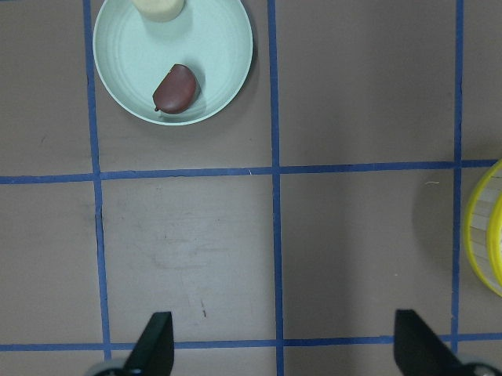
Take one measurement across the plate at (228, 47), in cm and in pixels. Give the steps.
Real size ~ 19.6 cm
Edge pixels: (95, 63), (251, 63)
Size in the image = 251 - 95 = 156 px
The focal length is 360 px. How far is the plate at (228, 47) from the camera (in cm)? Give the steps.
Distance = focal length * real size / size in the image = 360 * 19.6 / 156 = 45.2 cm
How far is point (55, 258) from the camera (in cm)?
49.7
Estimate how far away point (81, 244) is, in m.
0.495
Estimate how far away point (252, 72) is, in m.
0.475
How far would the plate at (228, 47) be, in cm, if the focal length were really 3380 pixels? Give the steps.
Distance = focal length * real size / size in the image = 3380 * 19.6 / 156 = 424.7 cm
